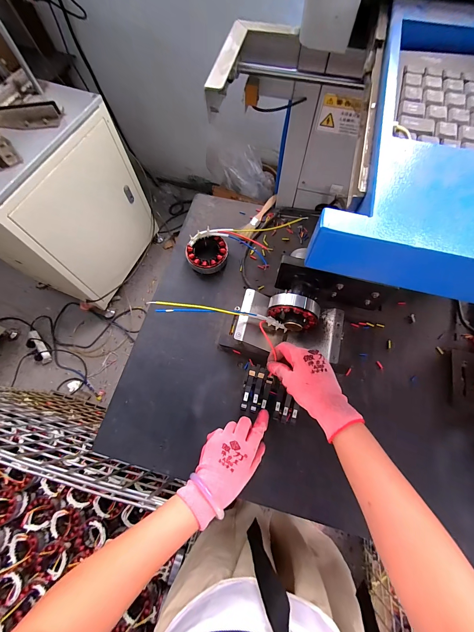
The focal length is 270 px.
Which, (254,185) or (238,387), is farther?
(254,185)

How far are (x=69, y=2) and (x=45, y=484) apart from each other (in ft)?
5.740

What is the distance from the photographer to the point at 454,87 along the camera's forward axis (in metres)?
0.246

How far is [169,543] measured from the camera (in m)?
0.334

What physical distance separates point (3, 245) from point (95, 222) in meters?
0.392

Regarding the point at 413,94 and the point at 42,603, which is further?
the point at 42,603

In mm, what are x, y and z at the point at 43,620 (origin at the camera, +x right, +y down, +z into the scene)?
(-197, 310, 271)

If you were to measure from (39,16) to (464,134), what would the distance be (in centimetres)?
167.6

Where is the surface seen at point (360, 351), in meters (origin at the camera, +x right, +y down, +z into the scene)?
(0.240, 0.069, 0.516)

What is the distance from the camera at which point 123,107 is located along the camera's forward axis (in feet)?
4.737

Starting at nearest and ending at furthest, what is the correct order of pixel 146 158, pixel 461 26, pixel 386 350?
pixel 461 26 → pixel 386 350 → pixel 146 158

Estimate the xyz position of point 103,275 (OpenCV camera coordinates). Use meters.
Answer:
(-0.599, -0.183, 1.198)

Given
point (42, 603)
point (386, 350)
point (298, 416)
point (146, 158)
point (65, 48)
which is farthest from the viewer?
point (146, 158)

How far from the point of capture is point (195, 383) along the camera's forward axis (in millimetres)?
501

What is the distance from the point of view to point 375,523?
272 millimetres

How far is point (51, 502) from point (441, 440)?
1.037 meters

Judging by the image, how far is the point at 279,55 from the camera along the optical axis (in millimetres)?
422

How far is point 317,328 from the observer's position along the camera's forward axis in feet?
1.564

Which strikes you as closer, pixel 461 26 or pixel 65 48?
pixel 461 26

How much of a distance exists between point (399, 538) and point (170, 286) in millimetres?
518

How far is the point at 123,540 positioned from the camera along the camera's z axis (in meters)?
0.325

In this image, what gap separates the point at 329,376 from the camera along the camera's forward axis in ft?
1.178

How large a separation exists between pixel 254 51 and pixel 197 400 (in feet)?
1.902
